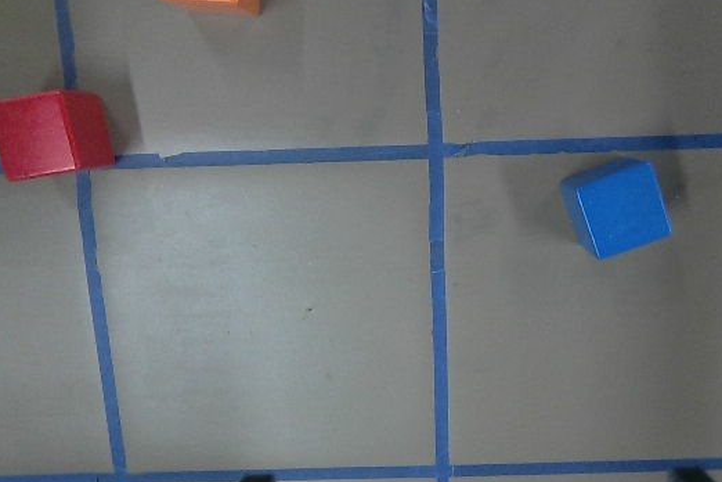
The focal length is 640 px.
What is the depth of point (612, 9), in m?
0.422
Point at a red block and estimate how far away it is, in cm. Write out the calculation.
Location: (50, 132)
Edge pixels: (44, 92), (57, 172)
Apparent size = sqrt((57 - 44)^2 + (172 - 92)^2) = 81 px
Actual size: about 4.8 cm
Distance from the camera = focal length * actual size / apparent size = 640 * 4.8 / 81 = 37.9 cm
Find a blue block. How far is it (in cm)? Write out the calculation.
Location: (616, 205)
Edge pixels: (575, 222), (659, 192)
Apparent size = sqrt((659 - 575)^2 + (222 - 192)^2) = 89 px
Actual size: about 5.4 cm
Distance from the camera = focal length * actual size / apparent size = 640 * 5.4 / 89 = 38.8 cm
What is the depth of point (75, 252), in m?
0.458
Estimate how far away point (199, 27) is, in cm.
42.7
